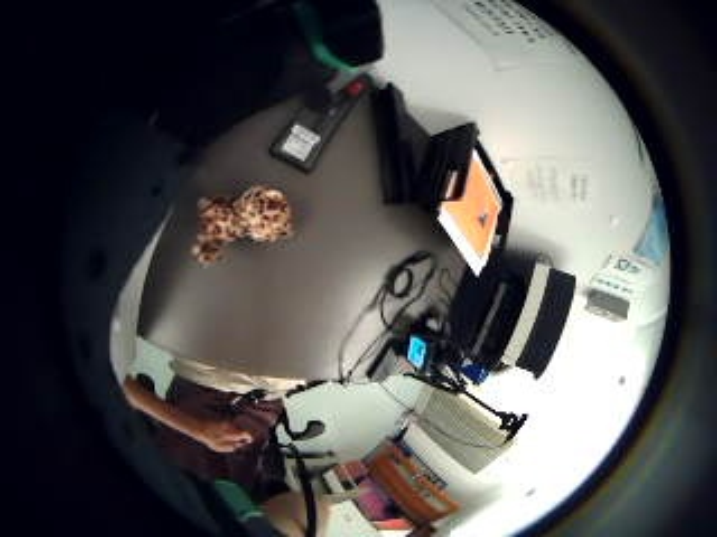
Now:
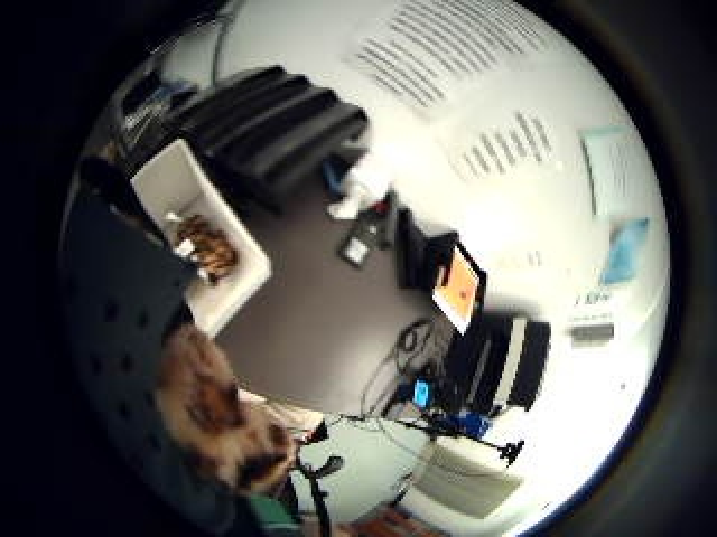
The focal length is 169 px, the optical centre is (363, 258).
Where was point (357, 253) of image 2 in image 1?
[301, 150]
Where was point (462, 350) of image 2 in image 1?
[472, 294]
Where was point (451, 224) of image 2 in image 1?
[464, 115]
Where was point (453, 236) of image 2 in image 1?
[471, 129]
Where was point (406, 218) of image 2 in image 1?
[392, 98]
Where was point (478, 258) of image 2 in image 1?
[501, 172]
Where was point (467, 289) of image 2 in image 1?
[486, 213]
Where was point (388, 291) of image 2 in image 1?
[366, 207]
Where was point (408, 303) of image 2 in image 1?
[399, 226]
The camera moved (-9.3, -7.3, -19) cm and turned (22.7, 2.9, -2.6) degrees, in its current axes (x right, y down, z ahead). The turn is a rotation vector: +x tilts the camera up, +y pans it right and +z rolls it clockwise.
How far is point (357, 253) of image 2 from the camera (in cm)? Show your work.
Same point in image 1: (301, 150)
Lens distortion: too large to triangulate
Estimated depth: about 48.4 cm
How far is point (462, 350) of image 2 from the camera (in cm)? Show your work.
Same point in image 1: (472, 294)
Lens distortion: too large to triangulate
Estimated depth: about 88.4 cm
